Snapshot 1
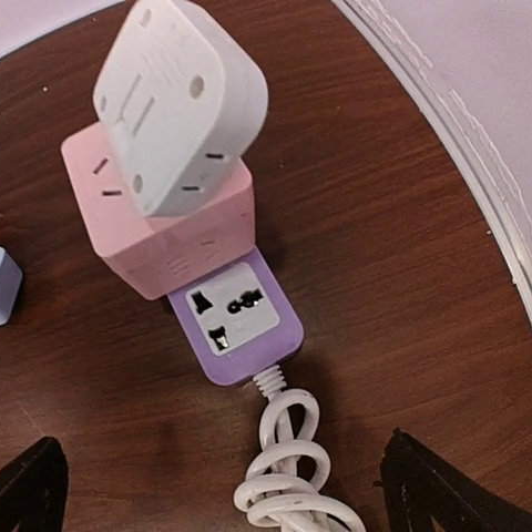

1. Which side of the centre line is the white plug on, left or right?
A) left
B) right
A
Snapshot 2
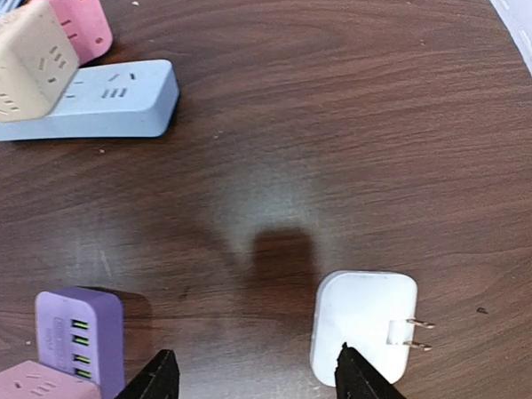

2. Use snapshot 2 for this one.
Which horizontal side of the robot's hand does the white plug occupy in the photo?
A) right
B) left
A
